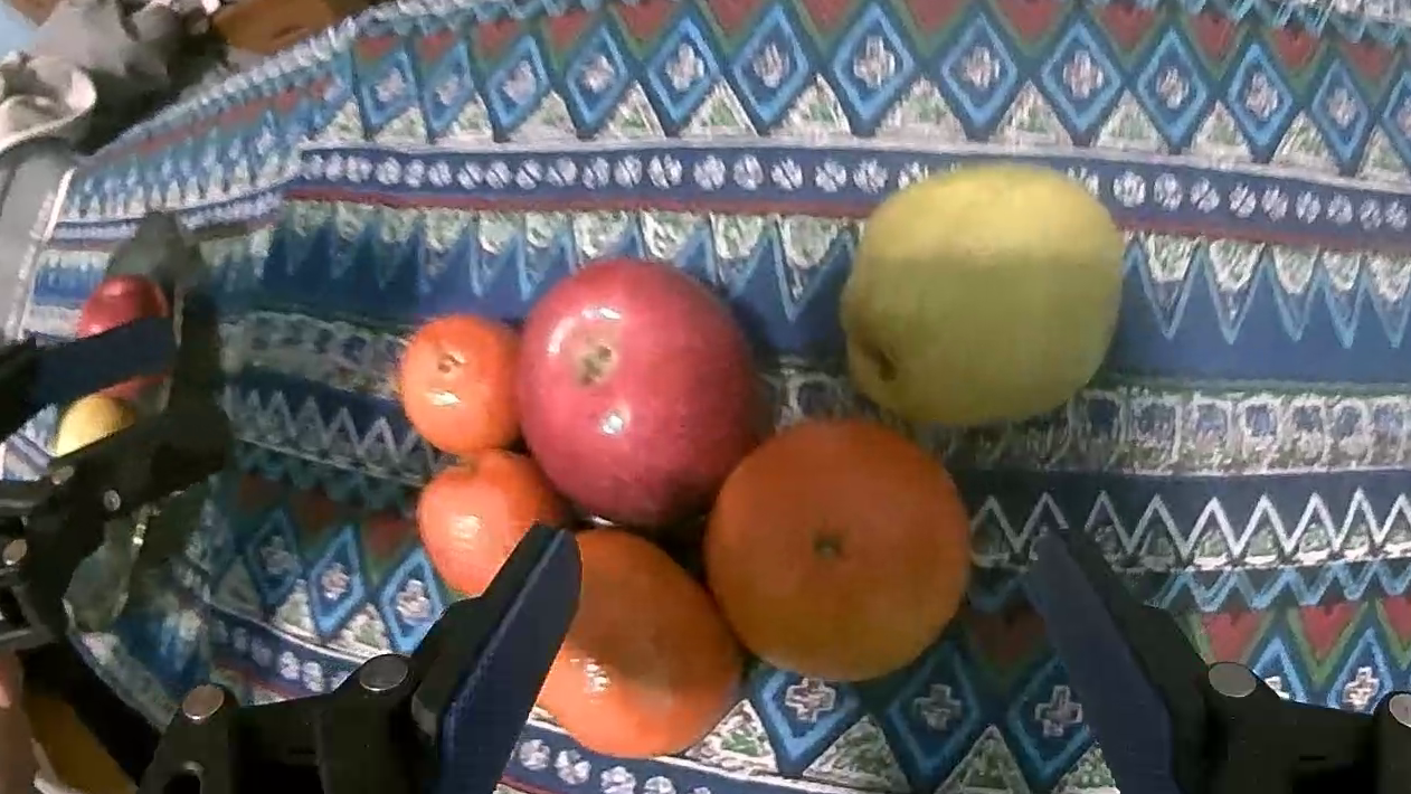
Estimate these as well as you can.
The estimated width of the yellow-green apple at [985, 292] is seven centimetres.
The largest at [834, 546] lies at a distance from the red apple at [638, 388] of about six centimetres.
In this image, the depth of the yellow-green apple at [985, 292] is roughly fifteen centimetres.
